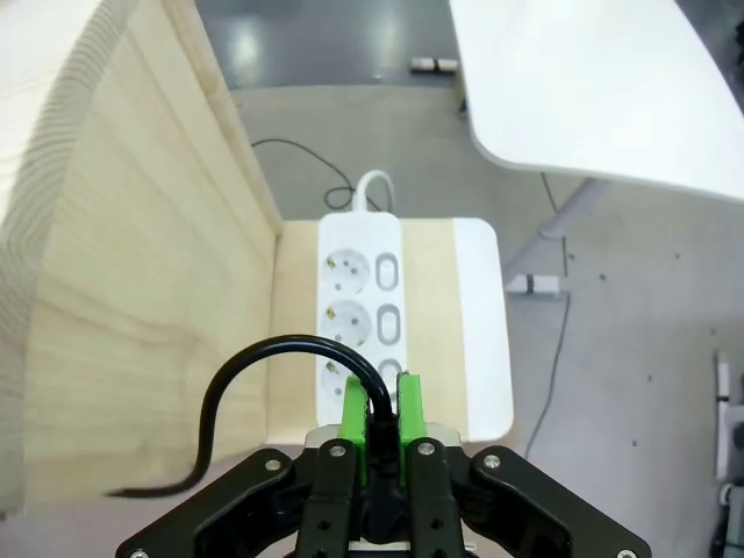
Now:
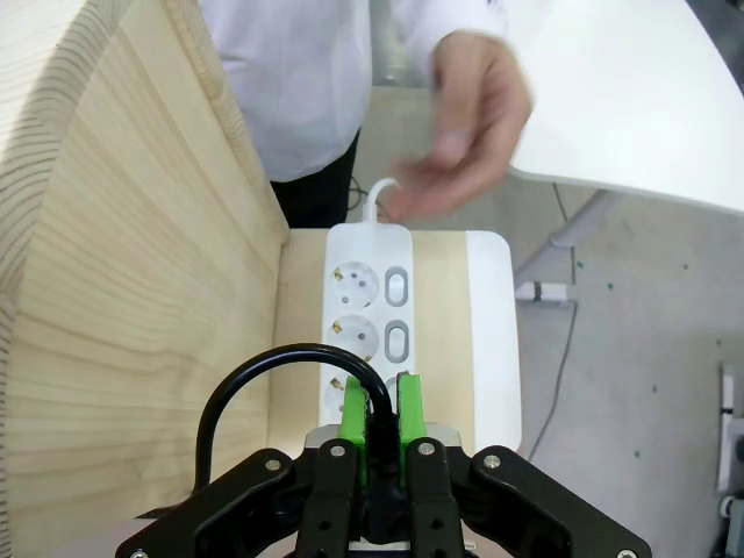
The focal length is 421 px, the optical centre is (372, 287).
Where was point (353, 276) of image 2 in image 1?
[345, 263]
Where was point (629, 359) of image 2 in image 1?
[623, 349]
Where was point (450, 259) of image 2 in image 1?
[438, 246]
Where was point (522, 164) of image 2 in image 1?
[507, 155]
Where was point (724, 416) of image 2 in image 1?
[721, 404]
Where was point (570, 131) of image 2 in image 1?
[554, 122]
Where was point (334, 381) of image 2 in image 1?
[329, 365]
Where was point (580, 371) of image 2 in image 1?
[575, 362]
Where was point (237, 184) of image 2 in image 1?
[233, 175]
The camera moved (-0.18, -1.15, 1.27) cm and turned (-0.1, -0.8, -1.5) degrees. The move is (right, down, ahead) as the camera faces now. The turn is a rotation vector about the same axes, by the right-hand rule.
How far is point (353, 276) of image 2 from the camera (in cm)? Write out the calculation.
Match in image 1: (345, 263)
Lens distortion: small
Corrected for the turn = (345, 263) rotated by (0.1, 0.8, 1.5) degrees = (352, 262)
Parallax in y = 262 - 276 = -14 px
Pixels from centre = 262 - 287 = -25 px
Depth = (focal length * move down - pixels from centre * move ahead) / parallax = (421 * (-1.15) - (-25) * 1.27) / (-14) = (-484.15 - (-31.75)) / (-14) = -452.4 / (-14) = 32.3 cm
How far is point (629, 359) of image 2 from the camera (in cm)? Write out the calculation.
Match in image 1: (623, 349)
Lens distortion: too large to triangulate
Estimated depth: about 125.8 cm
